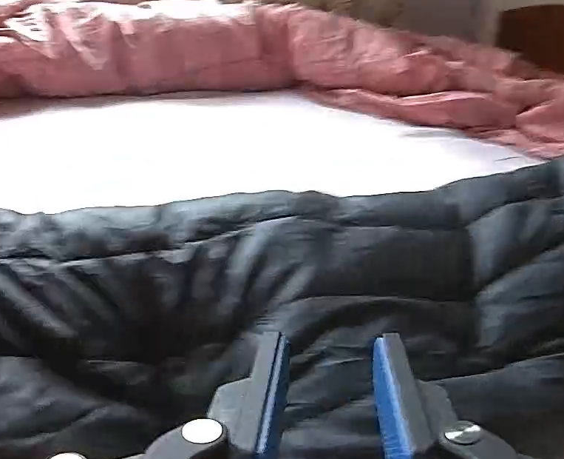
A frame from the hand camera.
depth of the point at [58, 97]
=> 81.6cm
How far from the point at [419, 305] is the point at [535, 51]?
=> 146.3cm
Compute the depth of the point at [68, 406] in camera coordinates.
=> 15.3cm
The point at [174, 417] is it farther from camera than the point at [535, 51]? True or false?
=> false
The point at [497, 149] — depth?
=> 77.3cm
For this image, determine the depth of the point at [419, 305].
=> 21.5cm
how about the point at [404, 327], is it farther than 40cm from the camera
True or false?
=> false
